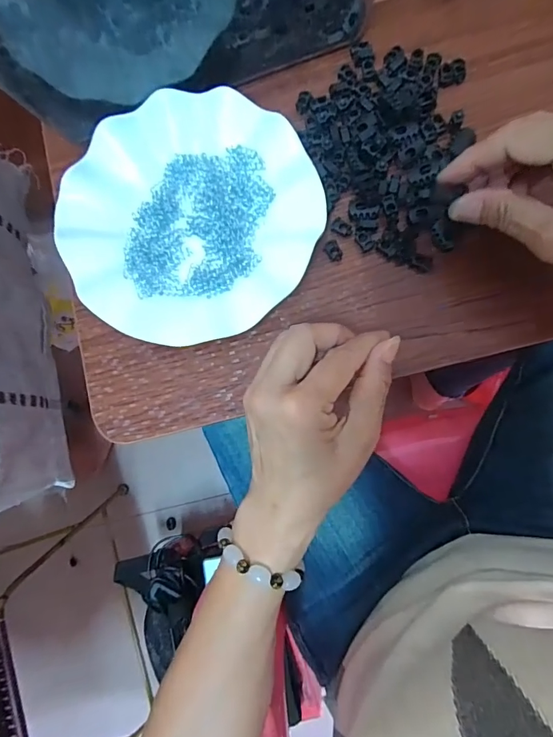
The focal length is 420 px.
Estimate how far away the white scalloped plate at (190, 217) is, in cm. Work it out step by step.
Edge pixels: (55, 215), (327, 215)
True size: about 19.8 cm
Size in pixels = 327 - 55 = 272 px
Depth = focal length * true size / size in pixels = 420 * 19.8 / 272 = 30.6 cm
